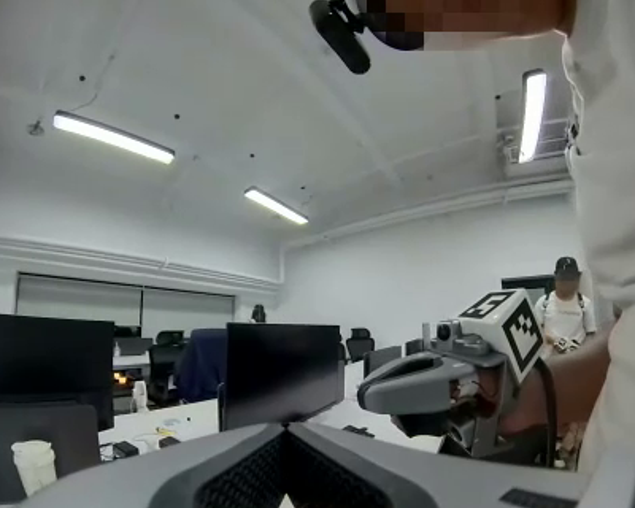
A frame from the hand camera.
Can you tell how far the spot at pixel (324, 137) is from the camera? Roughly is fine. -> 3.0 metres
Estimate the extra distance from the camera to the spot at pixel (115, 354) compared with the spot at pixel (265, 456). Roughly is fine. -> 2.3 metres
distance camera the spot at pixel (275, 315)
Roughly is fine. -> 4.7 metres
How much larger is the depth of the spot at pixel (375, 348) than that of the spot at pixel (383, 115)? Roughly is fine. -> 0.8 metres
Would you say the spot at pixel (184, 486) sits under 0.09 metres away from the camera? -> Yep
